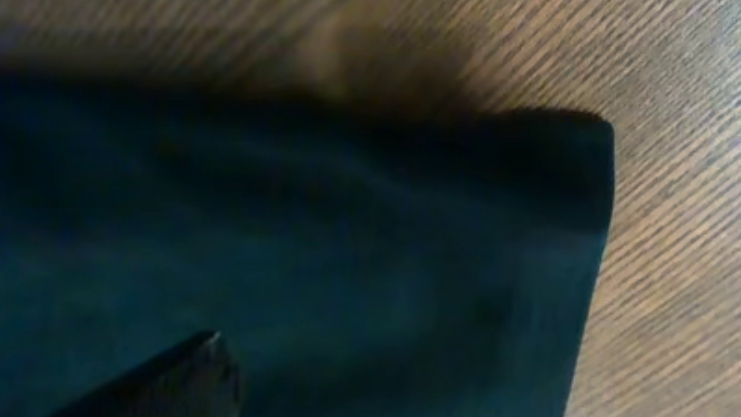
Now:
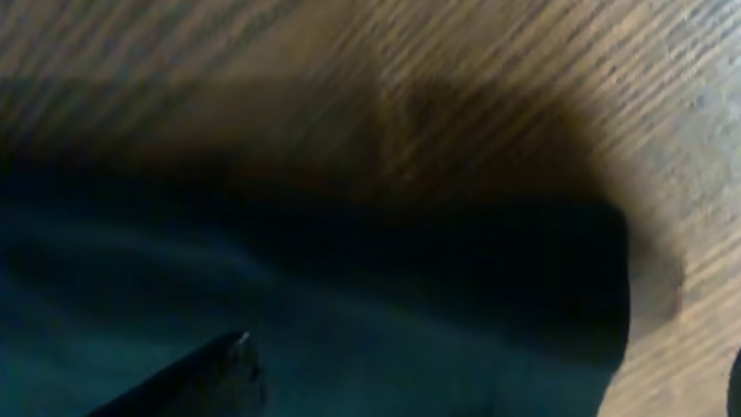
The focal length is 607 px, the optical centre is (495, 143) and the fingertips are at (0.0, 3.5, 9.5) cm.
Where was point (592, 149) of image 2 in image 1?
[589, 77]
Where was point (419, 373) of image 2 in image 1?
[457, 260]
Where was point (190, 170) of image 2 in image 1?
[293, 97]
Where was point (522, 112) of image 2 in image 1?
[539, 49]
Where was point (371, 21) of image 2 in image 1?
out of view
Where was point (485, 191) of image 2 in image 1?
[511, 110]
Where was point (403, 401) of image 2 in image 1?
[443, 286]
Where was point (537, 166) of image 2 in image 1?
[548, 89]
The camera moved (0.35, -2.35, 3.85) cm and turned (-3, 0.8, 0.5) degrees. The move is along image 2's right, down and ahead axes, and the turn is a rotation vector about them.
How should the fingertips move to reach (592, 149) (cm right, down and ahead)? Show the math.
Same point in image 1: (589, 77)
Lens distortion: small
Corrected for the turn = (589, 77) rotated by (3, -0.8, -0.5) degrees = (580, 44)
Parallax in y = 44 - 149 = -105 px
Pixels from centre = 44 - 143 = -99 px
Depth = (focal length × move down - pixels from centre × move ahead) / parallax = (607 × (-2.35) - (-99) × 3.85) / (-105) = (-1426.45 - (-381.15)) / (-105) = -1045.3 / (-105) = 10.0 cm
Right of the camera = (x - centre x) × depth / focal length = (592 - 495) × 10.0 / 607 = 1.6 cm
Down from the camera = (y - centre y) × depth / focal length = (149 - 143) × 10.0 / 607 = 0.1 cm
Offset = (right, down, depth) - fingertips = (1.6, 0.1, 10.0) - (0.0, 3.5, 9.5) = (1.6, -3.4, 0.5) cm
Between the fingers? no
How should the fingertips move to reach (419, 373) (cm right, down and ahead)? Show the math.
Same point in image 1: (457, 260)
Lens distortion: small
Corrected for the turn = (457, 260) rotated by (3, -0.8, -0.5) degrees = (450, 228)
Parallax in y = 228 - 373 = -145 px
Pixels from centre = 228 - 143 = 85 px
Depth = (focal length × move down - pixels from centre × move ahead) / parallax = (607 × (-2.35) - 85 × 3.85) / (-145) = (-1426.45 - 327.25) / (-145) = -1753.7 / (-145) = 12.1 cm
Right of the camera = (x - centre x) × depth / focal length = (419 - 495) × 12.1 / 607 = -1.5 cm
Down from the camera = (y - centre y) × depth / focal length = (373 - 143) × 12.1 / 607 = 4.6 cm
Offset = (right, down, depth) - fingertips = (-1.5, 4.6, 12.1) - (0.0, 3.5, 9.5) = (-1.5, 1.1, 2.6) cm
Between the fingers? no
